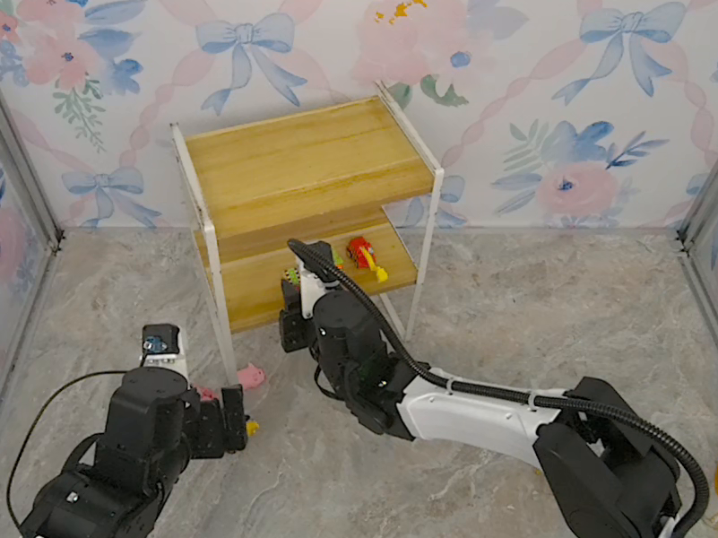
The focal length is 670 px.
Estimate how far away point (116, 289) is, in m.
1.156
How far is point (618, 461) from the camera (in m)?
0.571
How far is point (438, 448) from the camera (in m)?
0.964
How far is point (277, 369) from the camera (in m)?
1.049
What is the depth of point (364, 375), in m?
0.734
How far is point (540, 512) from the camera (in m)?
0.909
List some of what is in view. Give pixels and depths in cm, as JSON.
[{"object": "left thin black cable", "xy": [71, 382], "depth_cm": 61.5}]
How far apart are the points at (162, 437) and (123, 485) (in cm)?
6.2
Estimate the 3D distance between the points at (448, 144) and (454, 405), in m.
0.604
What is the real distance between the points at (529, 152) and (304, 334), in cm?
57.2
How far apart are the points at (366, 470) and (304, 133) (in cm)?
47.3
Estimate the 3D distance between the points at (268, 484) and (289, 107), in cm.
58.2
